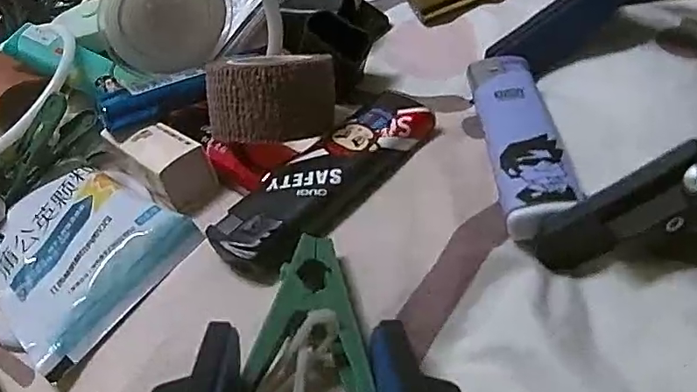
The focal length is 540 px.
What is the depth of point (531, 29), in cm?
17.3
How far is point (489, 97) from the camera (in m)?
0.167
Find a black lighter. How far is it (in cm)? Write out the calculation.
Position in the image: (324, 184)
Edge pixels: (226, 265), (416, 101)
Size in pixels = sqrt((416 - 226)^2 + (265 - 101)^2) = 251 px
Real size ≈ 7.9 cm
Distance from the camera = focal length * real size / size in pixels = 540 * 7.9 / 251 = 17.0 cm
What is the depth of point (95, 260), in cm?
16.0
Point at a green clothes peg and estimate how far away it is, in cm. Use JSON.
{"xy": [303, 303], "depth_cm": 12.7}
